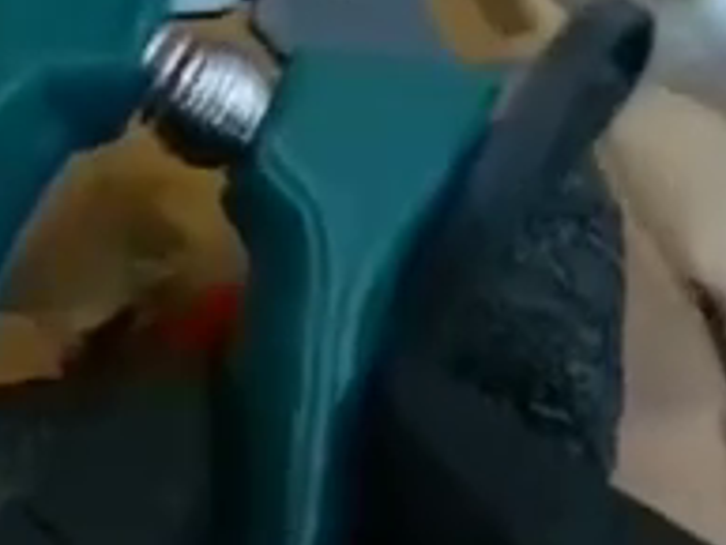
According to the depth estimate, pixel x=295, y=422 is 4 in from the camera.
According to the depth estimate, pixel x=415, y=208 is 4 in from the camera.
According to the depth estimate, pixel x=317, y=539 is 4 in from the camera.
